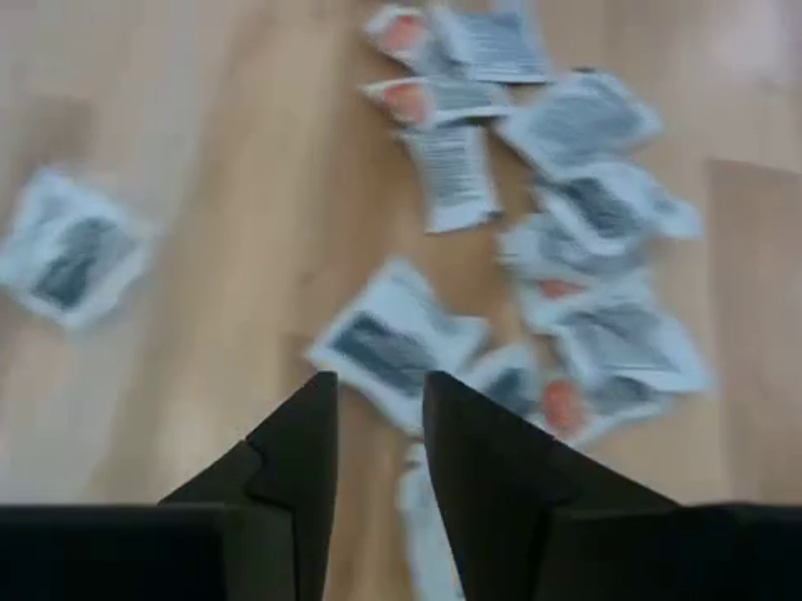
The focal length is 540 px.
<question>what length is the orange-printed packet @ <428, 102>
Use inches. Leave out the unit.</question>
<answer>2.2</answer>
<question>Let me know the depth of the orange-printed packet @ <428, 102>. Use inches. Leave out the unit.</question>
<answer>9.2</answer>
